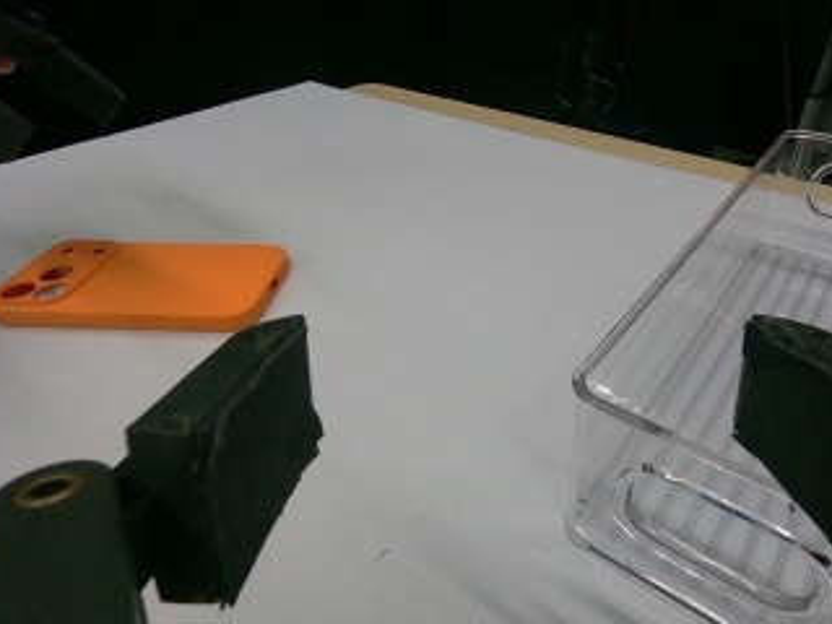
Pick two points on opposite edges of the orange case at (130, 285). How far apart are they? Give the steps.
Real span ≈ 15.2 cm
Opposite edges: (6, 282), (277, 289)
Span in the image = √((277 − 6)² + (289 − 282)²) = 271 px
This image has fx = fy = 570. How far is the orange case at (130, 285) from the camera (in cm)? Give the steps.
Depth = focal length × real span / span in the image = 570 × 15.2 / 271 = 32.0 cm
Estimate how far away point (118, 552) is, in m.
0.048
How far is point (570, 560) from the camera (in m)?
0.195
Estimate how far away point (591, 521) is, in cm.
20.1
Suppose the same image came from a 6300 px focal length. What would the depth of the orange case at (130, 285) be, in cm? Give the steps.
Depth = focal length × real span / span in the image = 6300 × 15.2 / 271 = 353.4 cm
